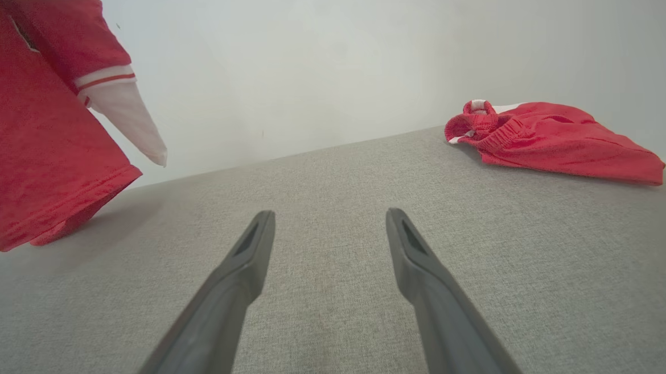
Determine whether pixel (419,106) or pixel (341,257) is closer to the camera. pixel (341,257)
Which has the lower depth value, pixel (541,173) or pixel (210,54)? pixel (541,173)
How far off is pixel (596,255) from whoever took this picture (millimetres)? 183 mm
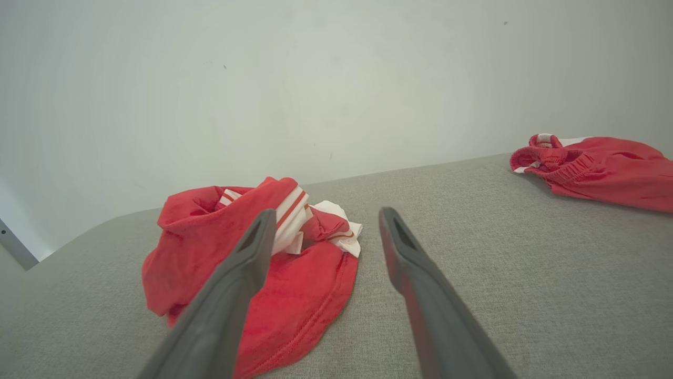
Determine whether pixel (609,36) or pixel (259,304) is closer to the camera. pixel (259,304)
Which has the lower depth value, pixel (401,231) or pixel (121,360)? pixel (401,231)
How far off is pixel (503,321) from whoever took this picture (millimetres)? 188 mm
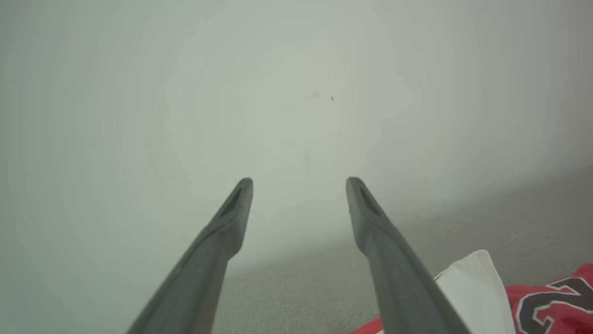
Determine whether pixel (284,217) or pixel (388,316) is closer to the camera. pixel (388,316)
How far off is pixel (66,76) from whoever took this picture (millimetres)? 452 mm
